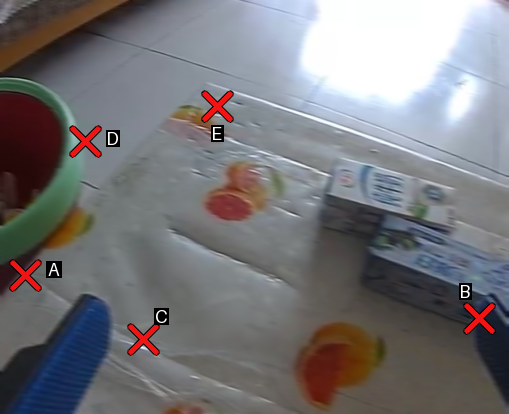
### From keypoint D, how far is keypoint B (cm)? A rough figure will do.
About 110 cm

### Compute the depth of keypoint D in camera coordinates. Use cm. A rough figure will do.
About 107 cm

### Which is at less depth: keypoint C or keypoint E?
Keypoint C

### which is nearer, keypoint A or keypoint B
Keypoint B

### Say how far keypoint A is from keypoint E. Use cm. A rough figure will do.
About 27 cm

